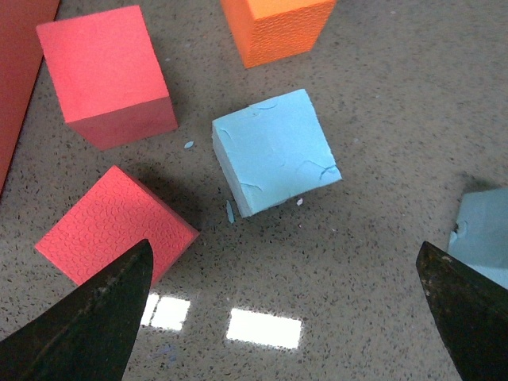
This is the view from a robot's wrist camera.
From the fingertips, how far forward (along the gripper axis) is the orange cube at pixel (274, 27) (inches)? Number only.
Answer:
6.2
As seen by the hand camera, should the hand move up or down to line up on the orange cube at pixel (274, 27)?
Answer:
up
